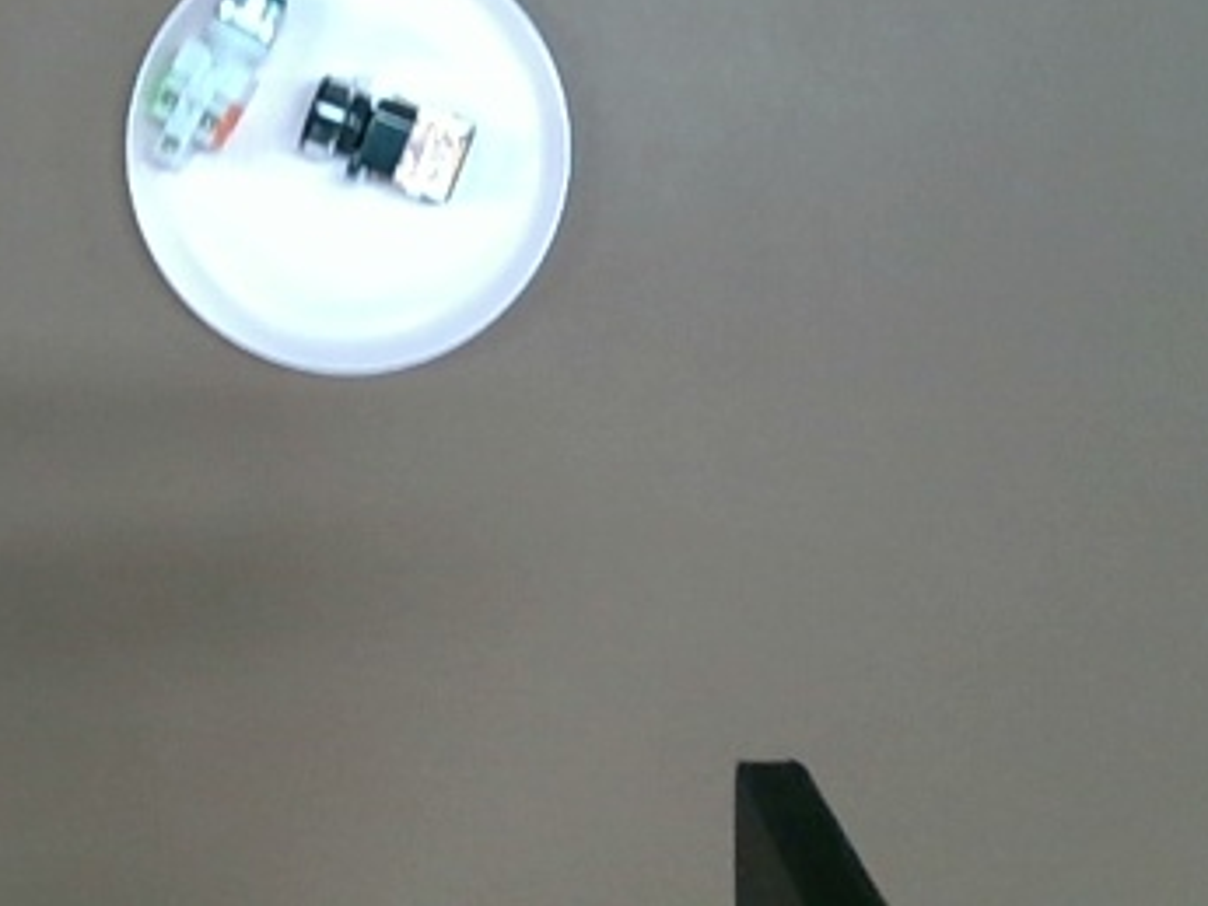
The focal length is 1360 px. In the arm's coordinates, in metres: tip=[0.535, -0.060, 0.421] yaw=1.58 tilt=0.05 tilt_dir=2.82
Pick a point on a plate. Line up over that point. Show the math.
Plate: pixel (313, 267)
Where the gripper would land: (374, 375)
Gap right in the image ≈ -0.026 m
Gap up in the image ≈ 0.045 m
Image right, in the arm's axes = (cos(yaw), sin(yaw)) = (cos(1.58), sin(1.58)) = (-0.009, 1.000)
Image up, in the arm's axes = (-sin(yaw), cos(yaw)) = (-1.000, -0.009)
Move = gap right * image right + gap up * image up = -0.026 * (-0.009, 1.000) + 0.045 * (-1.000, -0.009) = (-0.045, -0.026) m
New position = tip + move = (0.535, -0.060) + (-0.045, -0.026) = (0.490, -0.086) m
Length of the move = sqrt((-0.045)^2 + (-0.026)^2) = 0.052 m
Lined up to begin with (within 0.02 m)? 0.052 >= 0.02, so no
